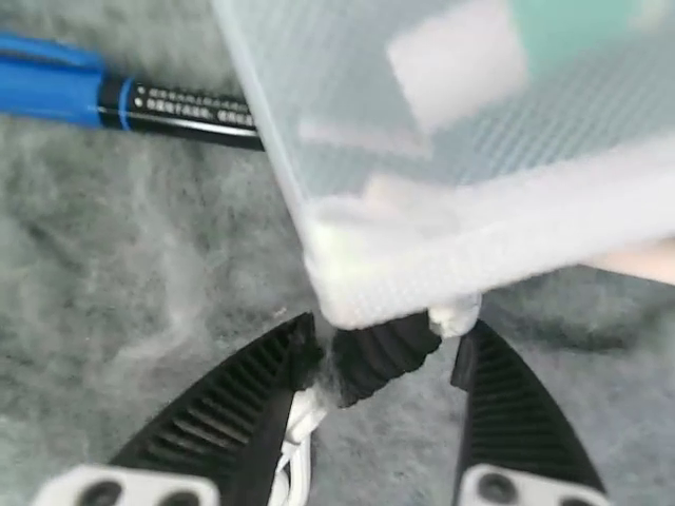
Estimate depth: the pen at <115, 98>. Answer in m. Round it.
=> 0.10 m
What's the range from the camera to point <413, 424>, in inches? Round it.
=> 6 in
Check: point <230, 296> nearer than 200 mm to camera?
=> yes
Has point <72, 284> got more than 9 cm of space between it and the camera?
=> yes
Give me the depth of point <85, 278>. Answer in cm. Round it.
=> 13 cm
